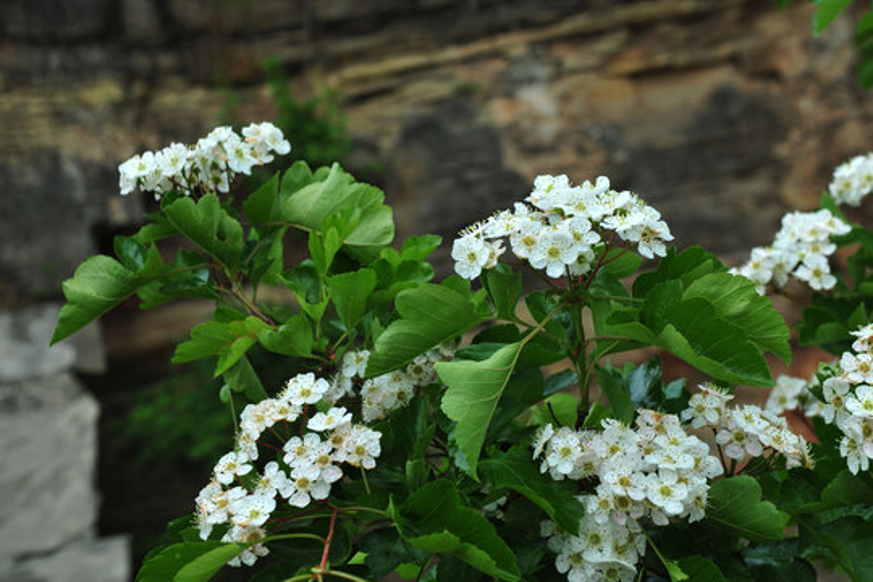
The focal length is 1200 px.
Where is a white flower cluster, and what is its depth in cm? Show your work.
Pixel: (561, 228)
Edges: (453, 246), (658, 214)
Apparent span = sqrt((658 - 453)^2 + (246 - 214)^2) = 207 px
Real span: about 7.0 cm
Depth = focal length * real span / apparent span = 1200 * 7.0 / 207 = 40.6 cm
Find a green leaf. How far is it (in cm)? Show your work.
Pixel: (707, 343)
Edges: (616, 325), (771, 379)
Apparent span = sqrt((771 - 616)^2 + (379 - 325)^2) = 164 px
Real span: about 5.2 cm
Depth = focal length * real span / apparent span = 1200 * 5.2 / 164 = 38.0 cm
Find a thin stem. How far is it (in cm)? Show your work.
Pixel: (581, 358)
Edges: (576, 304), (584, 416)
Apparent span = sqrt((584 - 576)^2 + (416 - 304)^2) = 112 px
Real span: about 3.9 cm
Depth = focal length * real span / apparent span = 1200 * 3.9 / 112 = 41.8 cm
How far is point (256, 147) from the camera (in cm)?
48.9
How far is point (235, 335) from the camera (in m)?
0.43
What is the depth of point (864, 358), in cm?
41.6
